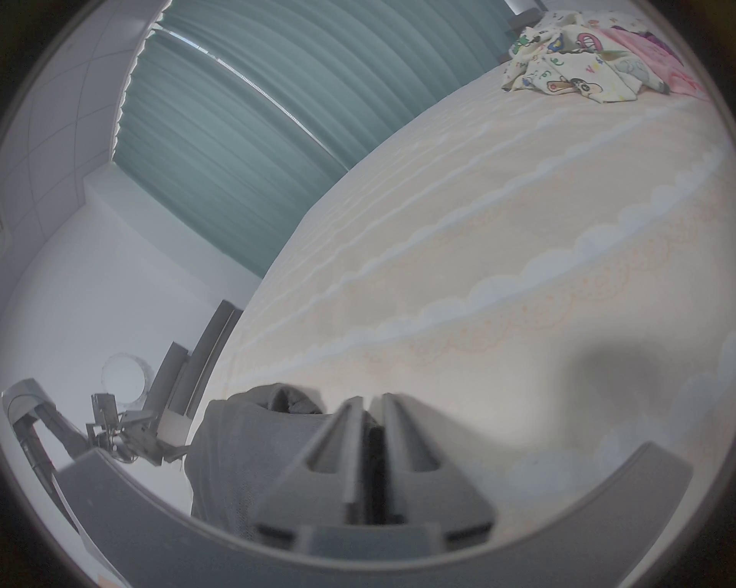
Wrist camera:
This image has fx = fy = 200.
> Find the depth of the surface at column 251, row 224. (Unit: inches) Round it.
68 inches.
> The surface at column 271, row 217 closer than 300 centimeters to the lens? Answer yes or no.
Yes.
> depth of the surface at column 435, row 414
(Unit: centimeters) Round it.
7 centimeters.
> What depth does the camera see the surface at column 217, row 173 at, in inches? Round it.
52 inches.
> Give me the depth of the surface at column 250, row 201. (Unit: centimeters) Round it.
155 centimeters.
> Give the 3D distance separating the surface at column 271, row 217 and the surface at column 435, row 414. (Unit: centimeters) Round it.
199 centimeters.
